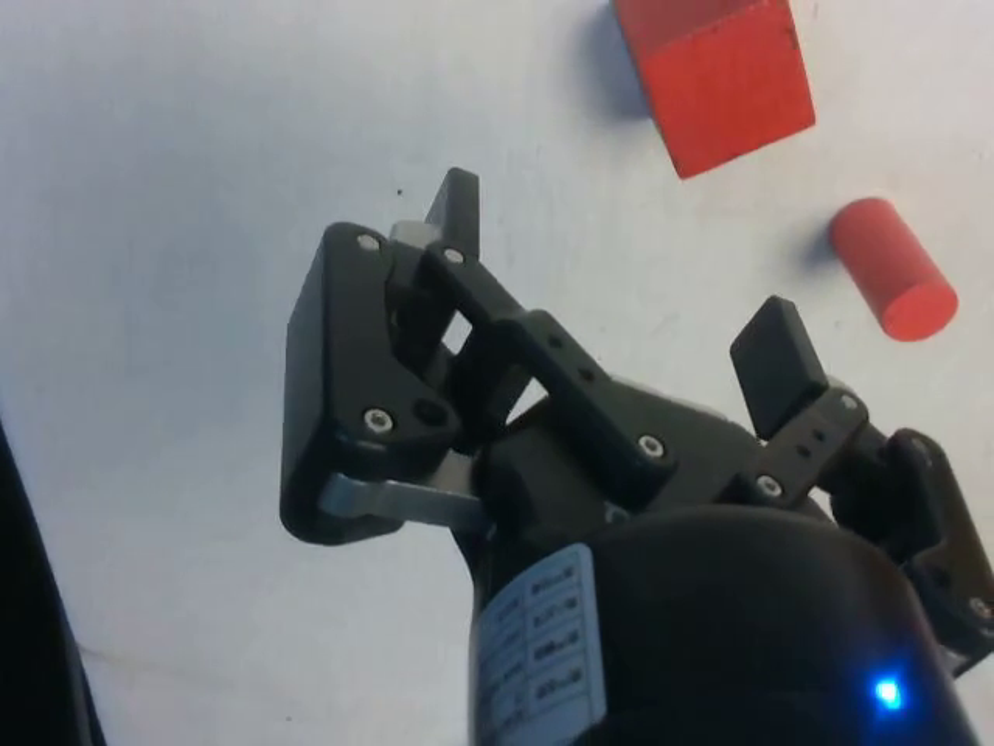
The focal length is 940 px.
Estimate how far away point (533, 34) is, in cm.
34.4
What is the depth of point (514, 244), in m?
0.402
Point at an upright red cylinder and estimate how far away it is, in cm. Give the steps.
Position in the image: (892, 269)
Endpoints: (851, 204), (934, 335)
Size in the image = √((934 - 851)² + (335 - 204)²) = 155 px
Real size ≈ 6.7 cm
Depth = focal length · real size / size in the image = 940 · 6.7 / 155 = 40.6 cm
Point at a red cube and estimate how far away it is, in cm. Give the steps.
Position in the image: (713, 70)
Endpoints: (643, 91), (796, 40)
Size in the image = √((796 - 643)² + (91 - 40)²) = 161 px
Real size ≈ 4.9 cm
Depth = focal length · real size / size in the image = 940 · 4.9 / 161 = 28.6 cm
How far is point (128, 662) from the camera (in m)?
0.586
